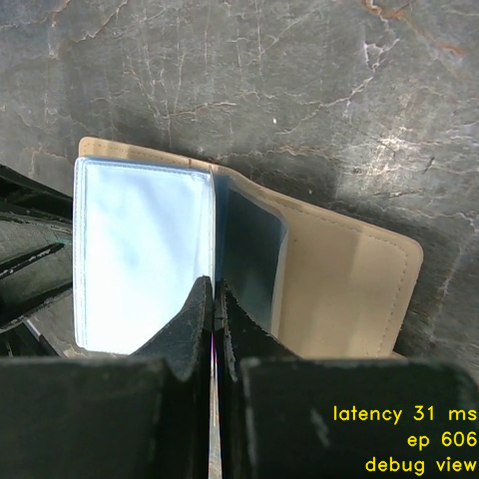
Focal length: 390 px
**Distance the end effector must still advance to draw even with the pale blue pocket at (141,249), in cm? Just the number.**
3.0

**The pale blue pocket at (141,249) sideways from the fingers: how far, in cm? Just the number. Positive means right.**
-3.3

